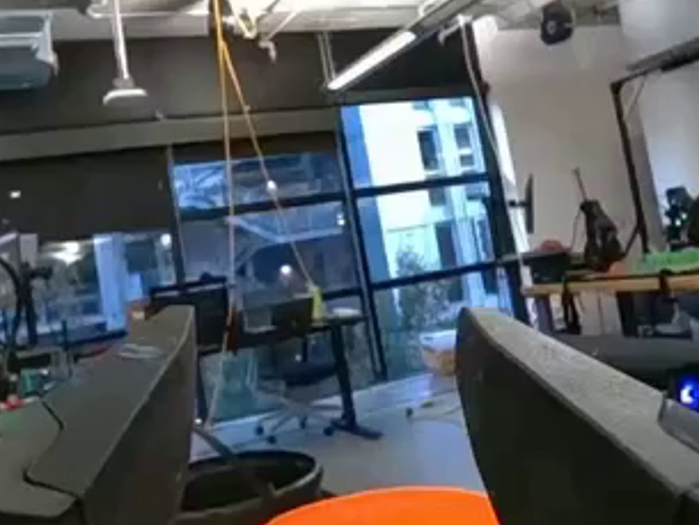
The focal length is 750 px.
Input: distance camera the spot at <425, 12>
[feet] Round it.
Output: 14 feet
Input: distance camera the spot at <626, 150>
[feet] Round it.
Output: 16 feet
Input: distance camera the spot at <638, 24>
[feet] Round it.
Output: 16 feet
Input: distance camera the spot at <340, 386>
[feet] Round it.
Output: 15 feet
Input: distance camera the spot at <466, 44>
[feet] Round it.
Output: 16 feet
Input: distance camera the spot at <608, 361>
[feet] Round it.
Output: 11 feet
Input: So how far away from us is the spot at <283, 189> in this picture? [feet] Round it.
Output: 15 feet
